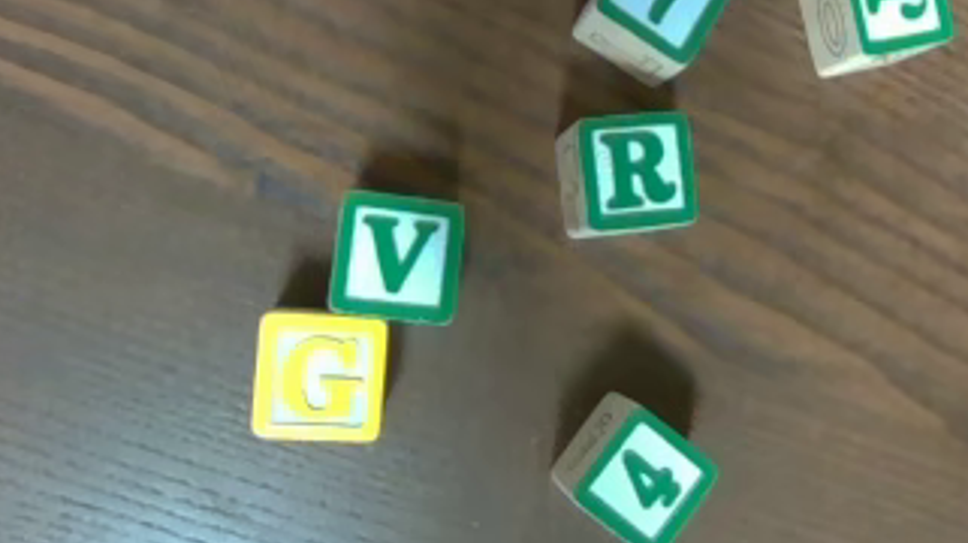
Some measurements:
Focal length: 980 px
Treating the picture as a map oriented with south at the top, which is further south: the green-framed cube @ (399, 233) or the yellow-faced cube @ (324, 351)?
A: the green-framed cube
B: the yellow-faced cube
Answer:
A
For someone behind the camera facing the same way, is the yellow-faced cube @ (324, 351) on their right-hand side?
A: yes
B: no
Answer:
B
